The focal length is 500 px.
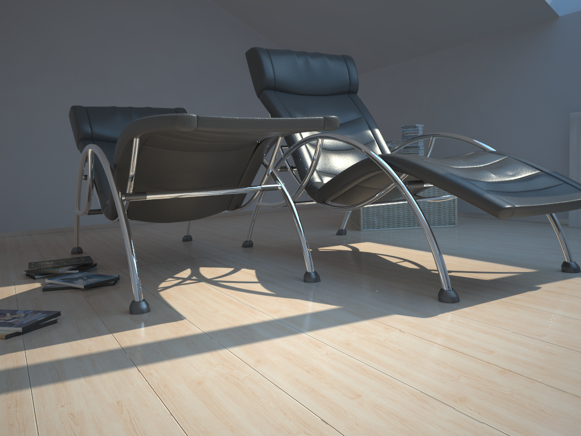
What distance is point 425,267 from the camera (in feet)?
8.02

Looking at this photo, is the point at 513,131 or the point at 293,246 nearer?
the point at 293,246

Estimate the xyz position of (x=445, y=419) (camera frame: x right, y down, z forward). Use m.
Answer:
(0.31, 0.40, 1.00)

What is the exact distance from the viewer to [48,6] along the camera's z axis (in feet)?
14.9

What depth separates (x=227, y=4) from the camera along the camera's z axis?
525cm

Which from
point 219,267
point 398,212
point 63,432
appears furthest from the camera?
point 398,212

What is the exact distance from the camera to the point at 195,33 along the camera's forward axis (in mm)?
5235

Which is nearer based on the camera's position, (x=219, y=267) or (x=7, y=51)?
(x=219, y=267)

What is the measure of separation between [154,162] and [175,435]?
1.43 metres

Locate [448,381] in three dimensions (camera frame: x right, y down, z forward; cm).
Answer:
(37, 38, 117)

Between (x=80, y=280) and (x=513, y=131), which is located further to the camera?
(x=513, y=131)

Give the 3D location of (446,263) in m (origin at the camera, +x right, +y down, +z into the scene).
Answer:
(0.78, 0.23, 2.51)

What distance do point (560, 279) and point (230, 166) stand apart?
153 cm

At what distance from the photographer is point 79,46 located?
15.4ft

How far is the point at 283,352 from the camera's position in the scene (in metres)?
1.40

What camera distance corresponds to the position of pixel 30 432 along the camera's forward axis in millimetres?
1020

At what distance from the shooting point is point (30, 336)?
64.6 inches

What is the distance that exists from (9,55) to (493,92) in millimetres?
4166

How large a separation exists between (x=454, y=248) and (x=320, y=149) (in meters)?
1.04

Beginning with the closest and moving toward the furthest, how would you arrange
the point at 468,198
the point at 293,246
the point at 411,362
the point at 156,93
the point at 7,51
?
the point at 411,362 → the point at 468,198 → the point at 293,246 → the point at 7,51 → the point at 156,93

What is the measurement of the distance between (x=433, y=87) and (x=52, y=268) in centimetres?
363

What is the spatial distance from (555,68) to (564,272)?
2.13 m

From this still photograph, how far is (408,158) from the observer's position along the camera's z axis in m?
2.04
